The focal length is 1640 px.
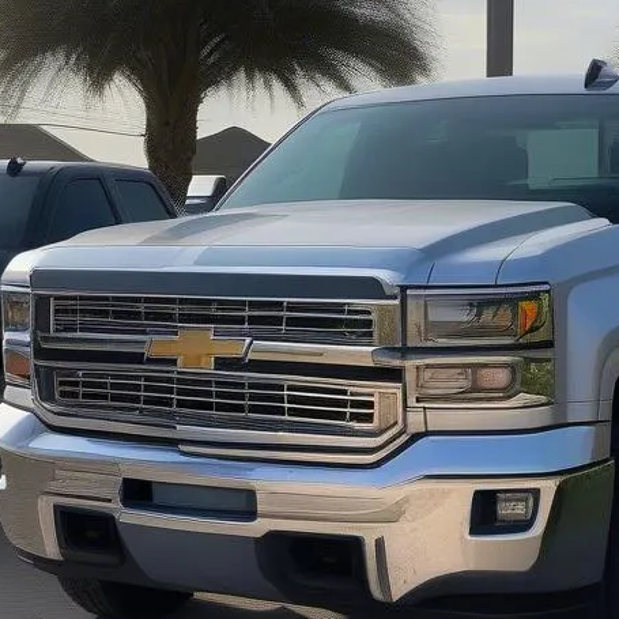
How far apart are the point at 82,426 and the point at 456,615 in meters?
1.34

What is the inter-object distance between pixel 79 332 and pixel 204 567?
87cm

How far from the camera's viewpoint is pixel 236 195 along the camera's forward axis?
6.52 m

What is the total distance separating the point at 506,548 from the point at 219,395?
96 centimetres

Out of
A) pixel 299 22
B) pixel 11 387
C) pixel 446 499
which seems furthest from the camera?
pixel 299 22

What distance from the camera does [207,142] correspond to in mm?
63600

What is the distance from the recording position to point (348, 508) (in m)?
4.64

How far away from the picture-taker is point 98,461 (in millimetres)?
5053

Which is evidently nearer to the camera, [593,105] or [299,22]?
[593,105]

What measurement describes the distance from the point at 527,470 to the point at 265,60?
24172mm

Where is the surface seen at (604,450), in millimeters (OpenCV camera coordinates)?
(865, 413, 4817)

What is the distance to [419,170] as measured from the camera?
20.5ft

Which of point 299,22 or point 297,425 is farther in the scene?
point 299,22

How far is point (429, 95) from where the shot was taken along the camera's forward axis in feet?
21.9

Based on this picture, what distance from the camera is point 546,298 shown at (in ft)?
15.3

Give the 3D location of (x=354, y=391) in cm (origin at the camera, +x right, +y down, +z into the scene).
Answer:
(13, 23, 469)

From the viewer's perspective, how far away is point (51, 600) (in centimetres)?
662

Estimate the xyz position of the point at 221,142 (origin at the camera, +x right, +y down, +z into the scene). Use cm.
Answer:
(-345, -652, 6356)

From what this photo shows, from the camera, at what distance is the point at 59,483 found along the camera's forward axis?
5.17 metres

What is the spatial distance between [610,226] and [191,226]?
56.8 inches

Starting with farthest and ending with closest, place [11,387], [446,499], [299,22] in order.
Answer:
[299,22]
[11,387]
[446,499]

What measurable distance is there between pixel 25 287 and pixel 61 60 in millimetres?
23146

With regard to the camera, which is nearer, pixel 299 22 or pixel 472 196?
pixel 472 196
